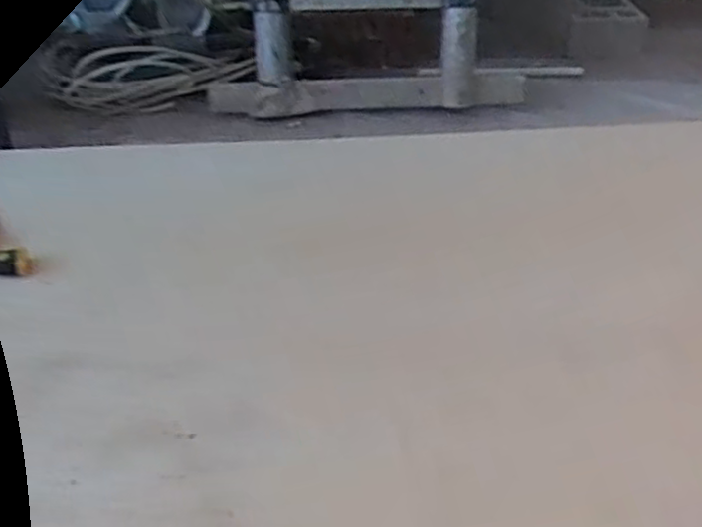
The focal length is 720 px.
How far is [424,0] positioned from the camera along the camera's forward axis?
57.21 inches

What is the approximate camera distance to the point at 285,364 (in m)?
0.760

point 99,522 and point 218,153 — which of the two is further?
point 218,153

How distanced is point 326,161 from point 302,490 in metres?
0.604

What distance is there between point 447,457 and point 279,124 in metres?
0.995

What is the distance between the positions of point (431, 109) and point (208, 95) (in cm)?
46.8

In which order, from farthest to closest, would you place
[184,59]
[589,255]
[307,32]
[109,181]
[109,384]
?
[307,32] > [184,59] > [589,255] > [109,181] > [109,384]

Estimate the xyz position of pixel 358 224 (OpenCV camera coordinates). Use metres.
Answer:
(0.012, -0.065, 1.197)

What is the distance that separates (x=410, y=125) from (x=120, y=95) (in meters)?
0.598

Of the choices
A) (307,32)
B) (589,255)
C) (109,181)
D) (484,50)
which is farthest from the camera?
(484,50)

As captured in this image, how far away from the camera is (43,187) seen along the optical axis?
1096 mm

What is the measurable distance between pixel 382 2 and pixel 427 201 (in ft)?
1.536

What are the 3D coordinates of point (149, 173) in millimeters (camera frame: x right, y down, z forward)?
(-310, -139, 1110)

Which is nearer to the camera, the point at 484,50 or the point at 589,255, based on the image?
the point at 589,255

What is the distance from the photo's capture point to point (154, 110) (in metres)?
1.488

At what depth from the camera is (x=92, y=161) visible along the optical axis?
1088mm

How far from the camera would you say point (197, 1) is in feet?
5.377

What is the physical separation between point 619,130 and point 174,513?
0.928 meters

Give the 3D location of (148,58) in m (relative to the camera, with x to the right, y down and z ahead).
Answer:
(-0.384, -0.390, 1.370)

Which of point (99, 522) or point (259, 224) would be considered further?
point (259, 224)

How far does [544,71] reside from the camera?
172.0 cm

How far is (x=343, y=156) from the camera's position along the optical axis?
3.679 ft

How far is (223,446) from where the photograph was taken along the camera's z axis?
0.671 metres
